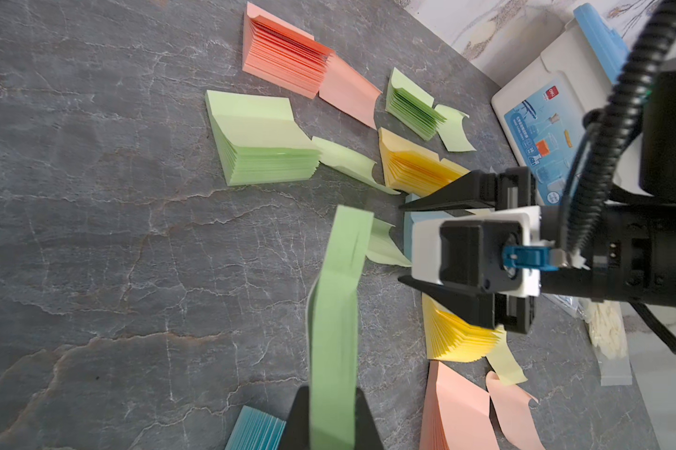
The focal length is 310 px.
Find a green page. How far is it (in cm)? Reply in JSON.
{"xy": [336, 402], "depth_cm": 7.8}
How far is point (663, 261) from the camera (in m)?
0.168
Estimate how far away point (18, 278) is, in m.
0.161
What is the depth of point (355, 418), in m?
0.078
